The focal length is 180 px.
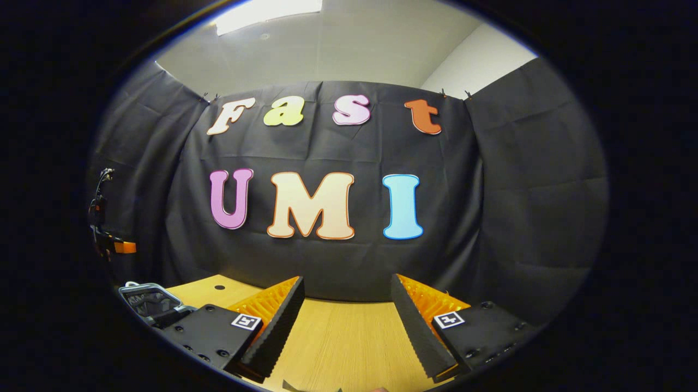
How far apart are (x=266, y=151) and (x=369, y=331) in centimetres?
93.4

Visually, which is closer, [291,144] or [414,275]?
[414,275]

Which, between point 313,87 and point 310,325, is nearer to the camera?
point 310,325

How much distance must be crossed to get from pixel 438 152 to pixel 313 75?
1939 millimetres

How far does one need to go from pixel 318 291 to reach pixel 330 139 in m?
0.765

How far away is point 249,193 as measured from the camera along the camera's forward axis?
66.9cm

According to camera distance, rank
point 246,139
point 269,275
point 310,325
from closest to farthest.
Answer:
point 310,325
point 269,275
point 246,139

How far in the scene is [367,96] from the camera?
80.8cm

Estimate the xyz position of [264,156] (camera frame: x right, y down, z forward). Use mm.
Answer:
(-386, -227, 704)

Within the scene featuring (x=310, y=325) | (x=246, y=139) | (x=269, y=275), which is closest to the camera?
(x=310, y=325)

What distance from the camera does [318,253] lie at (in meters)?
0.652

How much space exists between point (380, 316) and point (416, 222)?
0.463 m

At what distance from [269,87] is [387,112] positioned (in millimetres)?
798

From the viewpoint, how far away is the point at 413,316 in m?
0.085

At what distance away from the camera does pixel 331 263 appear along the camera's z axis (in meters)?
0.648

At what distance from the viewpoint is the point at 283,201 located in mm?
679

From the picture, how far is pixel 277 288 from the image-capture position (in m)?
0.122

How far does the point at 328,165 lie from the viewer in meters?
0.721

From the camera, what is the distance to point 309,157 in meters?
0.729

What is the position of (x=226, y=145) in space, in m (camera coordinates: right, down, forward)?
(-0.651, -0.331, 0.706)

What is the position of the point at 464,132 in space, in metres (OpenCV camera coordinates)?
(0.663, -0.448, 0.773)

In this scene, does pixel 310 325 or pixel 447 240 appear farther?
pixel 447 240

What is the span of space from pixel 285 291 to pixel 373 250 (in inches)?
22.52
